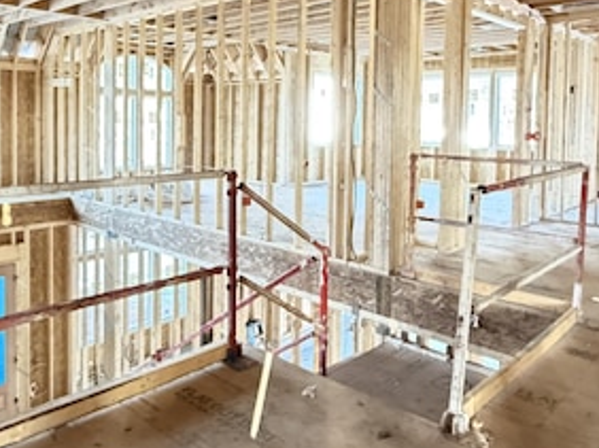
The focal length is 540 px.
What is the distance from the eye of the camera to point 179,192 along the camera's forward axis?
258 inches

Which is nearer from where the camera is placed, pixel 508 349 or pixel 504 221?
pixel 508 349

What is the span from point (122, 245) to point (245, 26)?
14.1 feet

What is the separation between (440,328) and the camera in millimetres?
4579

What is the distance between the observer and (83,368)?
9389 mm

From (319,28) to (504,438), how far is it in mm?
7306

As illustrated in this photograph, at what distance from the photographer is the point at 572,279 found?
17.5 feet

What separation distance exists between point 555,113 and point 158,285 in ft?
21.1

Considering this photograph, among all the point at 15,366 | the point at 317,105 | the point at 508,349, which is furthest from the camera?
the point at 317,105

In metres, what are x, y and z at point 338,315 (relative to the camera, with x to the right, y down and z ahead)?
(0.50, 1.21, 8.03)

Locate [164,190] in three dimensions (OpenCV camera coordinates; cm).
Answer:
(-191, -51, 739)

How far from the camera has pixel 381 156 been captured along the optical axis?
481 centimetres

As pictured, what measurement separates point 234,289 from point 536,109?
5.64 m

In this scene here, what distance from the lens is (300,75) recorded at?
5.23 m

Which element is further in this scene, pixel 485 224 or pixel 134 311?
pixel 134 311

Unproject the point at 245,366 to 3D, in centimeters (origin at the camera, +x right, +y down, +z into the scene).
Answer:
(-33, 78, 325)

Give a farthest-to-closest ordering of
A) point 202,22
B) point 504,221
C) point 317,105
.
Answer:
point 317,105 → point 504,221 → point 202,22

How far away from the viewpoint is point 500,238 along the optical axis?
6.47 m

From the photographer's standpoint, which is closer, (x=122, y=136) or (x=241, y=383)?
(x=241, y=383)

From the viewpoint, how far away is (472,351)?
14.2ft

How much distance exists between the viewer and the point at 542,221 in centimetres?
755

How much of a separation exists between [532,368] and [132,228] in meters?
5.30

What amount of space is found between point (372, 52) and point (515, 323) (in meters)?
2.40
